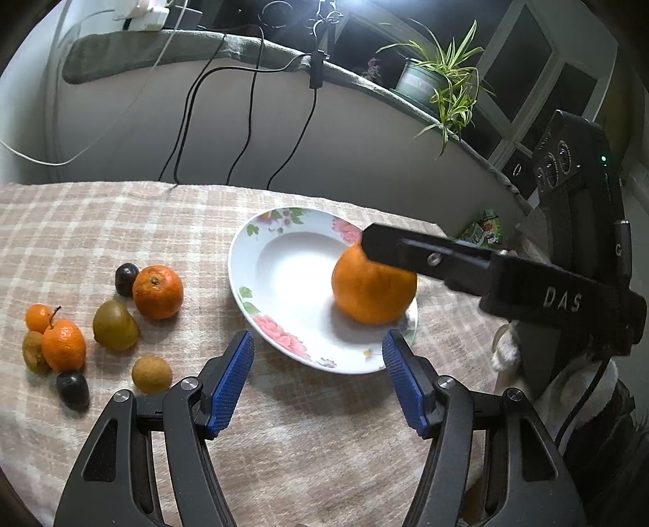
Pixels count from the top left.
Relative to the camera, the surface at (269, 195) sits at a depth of 31.9cm.
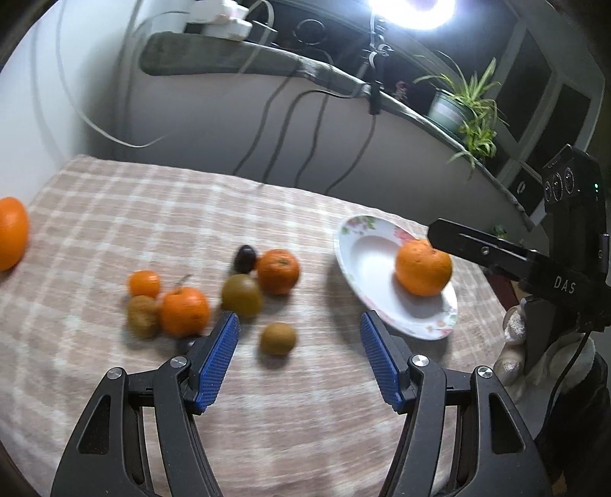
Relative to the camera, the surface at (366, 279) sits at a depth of 25.4cm.
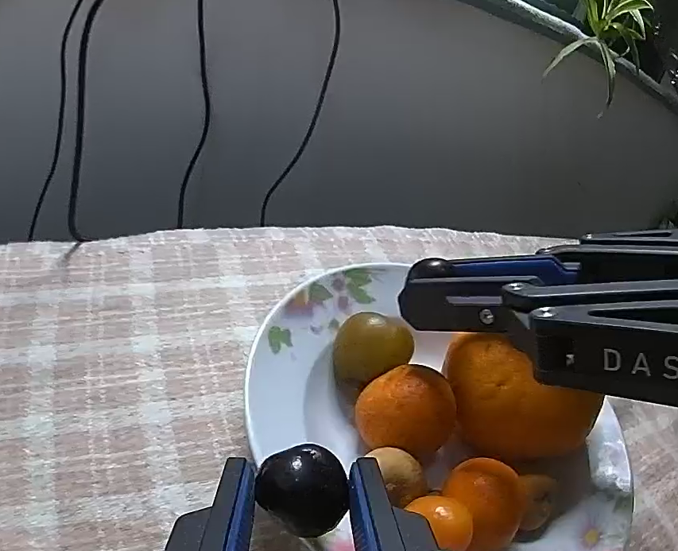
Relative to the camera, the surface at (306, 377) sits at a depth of 19.4cm.
